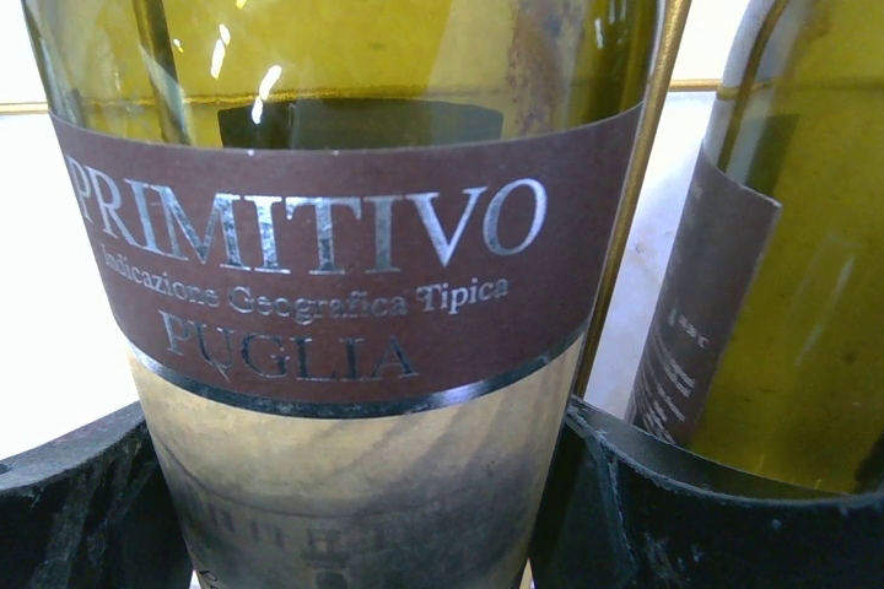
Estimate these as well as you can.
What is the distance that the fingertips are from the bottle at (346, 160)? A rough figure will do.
11 centimetres.
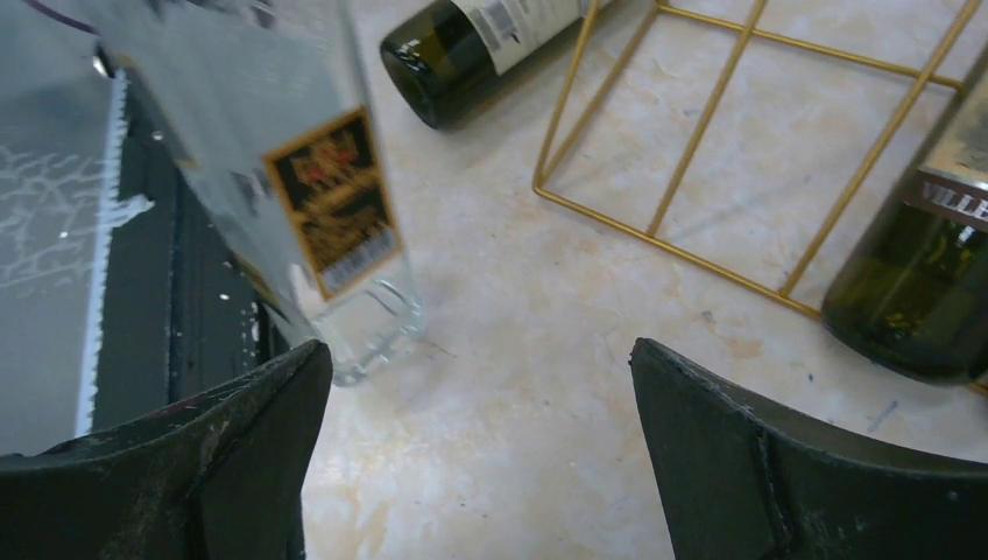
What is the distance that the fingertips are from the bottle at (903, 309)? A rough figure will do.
21 centimetres.
